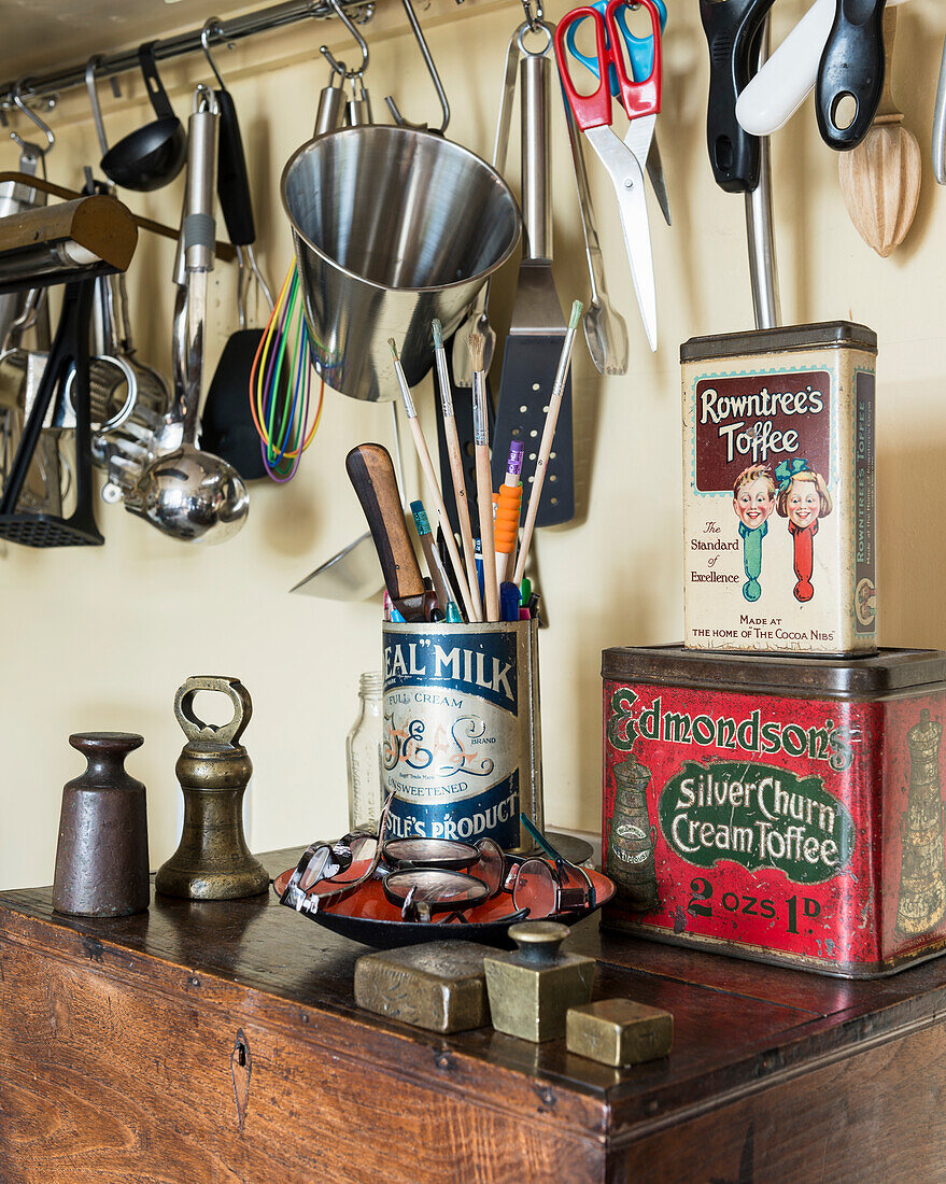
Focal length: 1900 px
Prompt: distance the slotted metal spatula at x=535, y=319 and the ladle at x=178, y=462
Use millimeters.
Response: About 285 millimeters.

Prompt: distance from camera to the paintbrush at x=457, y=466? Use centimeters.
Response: Roughly 102.6 centimeters from the viewpoint.

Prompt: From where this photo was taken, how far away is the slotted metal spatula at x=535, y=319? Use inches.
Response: 45.3 inches, roughly.

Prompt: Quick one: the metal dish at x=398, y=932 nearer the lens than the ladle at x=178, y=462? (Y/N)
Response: Y

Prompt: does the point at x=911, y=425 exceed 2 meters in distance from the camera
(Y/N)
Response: N

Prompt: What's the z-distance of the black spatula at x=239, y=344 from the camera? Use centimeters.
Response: Its depth is about 133.6 centimeters.

